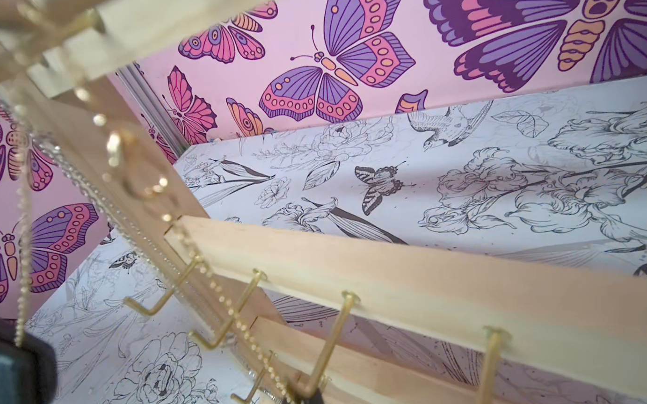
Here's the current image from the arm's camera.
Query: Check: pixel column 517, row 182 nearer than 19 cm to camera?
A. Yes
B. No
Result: B
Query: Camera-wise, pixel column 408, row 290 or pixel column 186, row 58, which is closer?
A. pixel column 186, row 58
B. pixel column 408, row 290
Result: B
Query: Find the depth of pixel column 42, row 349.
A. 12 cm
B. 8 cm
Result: B
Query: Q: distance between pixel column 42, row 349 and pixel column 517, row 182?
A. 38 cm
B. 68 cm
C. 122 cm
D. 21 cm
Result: A
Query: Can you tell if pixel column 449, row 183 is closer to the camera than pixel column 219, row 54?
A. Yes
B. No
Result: A
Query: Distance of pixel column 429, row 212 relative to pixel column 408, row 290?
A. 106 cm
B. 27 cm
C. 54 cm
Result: B
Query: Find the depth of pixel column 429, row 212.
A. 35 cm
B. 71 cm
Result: A
